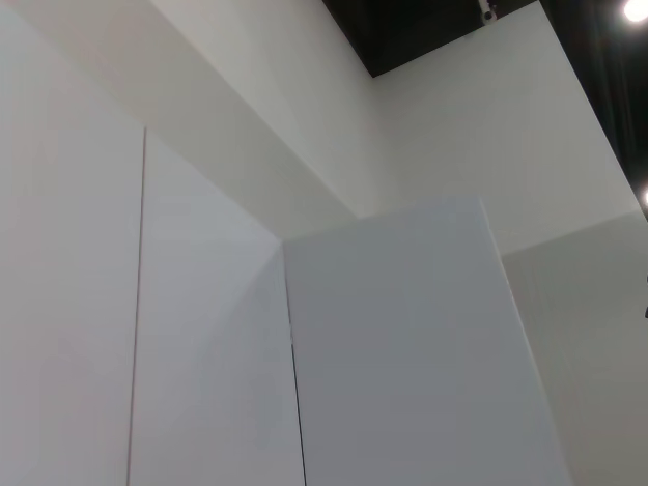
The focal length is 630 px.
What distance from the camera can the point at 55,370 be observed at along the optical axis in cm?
63.8

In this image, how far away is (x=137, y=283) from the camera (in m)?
0.808

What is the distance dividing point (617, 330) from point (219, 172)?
48.50 inches

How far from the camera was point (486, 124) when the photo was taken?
8.033ft

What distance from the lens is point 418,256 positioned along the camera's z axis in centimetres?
115.1

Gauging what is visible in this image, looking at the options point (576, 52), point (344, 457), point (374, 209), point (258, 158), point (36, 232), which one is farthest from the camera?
point (576, 52)

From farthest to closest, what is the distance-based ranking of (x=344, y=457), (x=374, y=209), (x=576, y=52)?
1. (x=576, y=52)
2. (x=374, y=209)
3. (x=344, y=457)

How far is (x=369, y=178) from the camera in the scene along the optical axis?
221.1 cm

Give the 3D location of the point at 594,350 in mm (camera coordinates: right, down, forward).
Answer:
(764, 306, 1809)

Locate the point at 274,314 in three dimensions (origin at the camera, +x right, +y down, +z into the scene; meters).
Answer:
(-0.089, 0.128, 1.128)

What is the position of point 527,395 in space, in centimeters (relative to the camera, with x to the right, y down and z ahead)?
(30.2, 22.7, 94.7)

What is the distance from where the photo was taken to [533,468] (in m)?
0.888

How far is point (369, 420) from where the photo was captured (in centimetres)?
101.6

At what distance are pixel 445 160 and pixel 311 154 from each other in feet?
2.772

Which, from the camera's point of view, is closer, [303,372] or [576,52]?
[303,372]

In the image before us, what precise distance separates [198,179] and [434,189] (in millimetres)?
1480

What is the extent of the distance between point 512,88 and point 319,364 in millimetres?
1765

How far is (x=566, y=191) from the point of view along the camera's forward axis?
2.125 meters

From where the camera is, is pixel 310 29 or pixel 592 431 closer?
pixel 592 431

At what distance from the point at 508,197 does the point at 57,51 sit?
170.8cm

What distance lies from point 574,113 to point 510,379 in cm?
159.5

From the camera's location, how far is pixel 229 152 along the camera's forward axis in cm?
133.8
